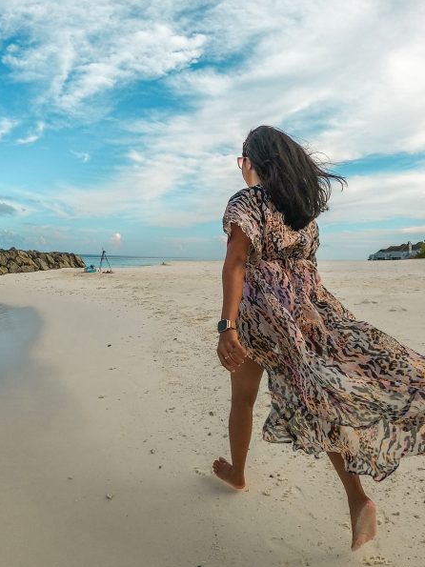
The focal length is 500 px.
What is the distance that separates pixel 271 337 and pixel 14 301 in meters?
13.8

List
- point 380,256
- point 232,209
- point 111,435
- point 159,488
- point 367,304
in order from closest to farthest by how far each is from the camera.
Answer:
point 232,209 < point 159,488 < point 111,435 < point 367,304 < point 380,256

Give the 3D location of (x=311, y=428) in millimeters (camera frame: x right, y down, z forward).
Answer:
(435, 638, 2368)

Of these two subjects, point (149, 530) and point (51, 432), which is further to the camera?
point (51, 432)

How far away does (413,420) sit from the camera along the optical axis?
2327 millimetres

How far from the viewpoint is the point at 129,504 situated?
291 cm

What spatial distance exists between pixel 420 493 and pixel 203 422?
1.61 metres

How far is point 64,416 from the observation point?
14.0 ft

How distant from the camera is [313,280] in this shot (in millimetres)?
2597

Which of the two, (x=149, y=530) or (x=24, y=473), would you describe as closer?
(x=149, y=530)

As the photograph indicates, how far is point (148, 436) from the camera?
3798 mm

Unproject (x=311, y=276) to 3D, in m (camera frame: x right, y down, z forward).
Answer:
(0.50, -0.04, 2.60)

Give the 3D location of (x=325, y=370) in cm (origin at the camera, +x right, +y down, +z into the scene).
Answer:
(50, 38, 233)

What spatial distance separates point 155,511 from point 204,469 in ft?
1.69

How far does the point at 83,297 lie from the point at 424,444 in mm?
12196

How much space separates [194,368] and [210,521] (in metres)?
2.72

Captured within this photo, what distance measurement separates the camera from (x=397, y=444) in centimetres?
233

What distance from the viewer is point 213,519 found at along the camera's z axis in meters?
2.75

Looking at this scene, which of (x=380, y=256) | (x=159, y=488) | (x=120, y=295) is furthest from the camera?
(x=380, y=256)

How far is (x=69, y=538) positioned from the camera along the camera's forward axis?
2.58 meters

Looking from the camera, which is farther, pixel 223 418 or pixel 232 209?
pixel 223 418

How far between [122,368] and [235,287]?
3.54 m

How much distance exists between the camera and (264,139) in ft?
8.53
